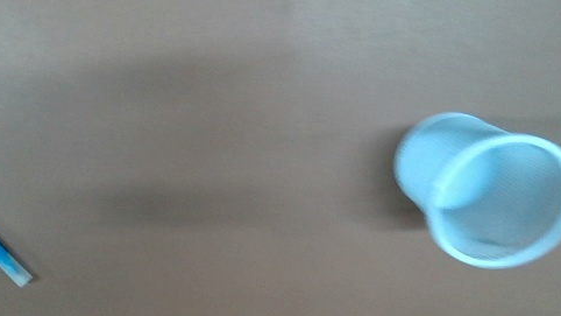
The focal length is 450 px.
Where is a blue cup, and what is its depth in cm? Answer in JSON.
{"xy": [498, 194], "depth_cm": 35.2}
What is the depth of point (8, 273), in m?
0.442
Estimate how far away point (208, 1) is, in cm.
34.6
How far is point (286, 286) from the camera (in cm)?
43.0
